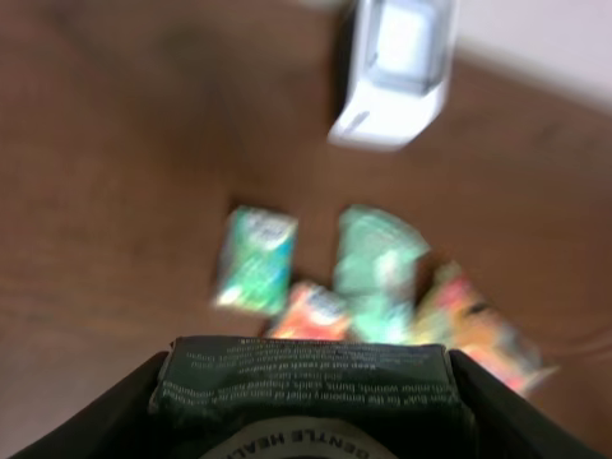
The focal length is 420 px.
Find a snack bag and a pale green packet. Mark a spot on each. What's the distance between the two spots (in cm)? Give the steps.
Snack bag: pixel (316, 318), depth ≈ 32.7 cm
Pale green packet: pixel (256, 253), depth ≈ 31.6 cm
Offset across the image ≈ 6.9 cm
Depth offset = 32.7 - 31.6 = 1.1 cm
Total distance = sqrt(offset across the image^2 + depth offset^2) = sqrt(6.9^2 + 1.1^2) = 7.0 cm
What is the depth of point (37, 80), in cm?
31.3
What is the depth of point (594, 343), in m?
0.48
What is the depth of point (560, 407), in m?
0.45
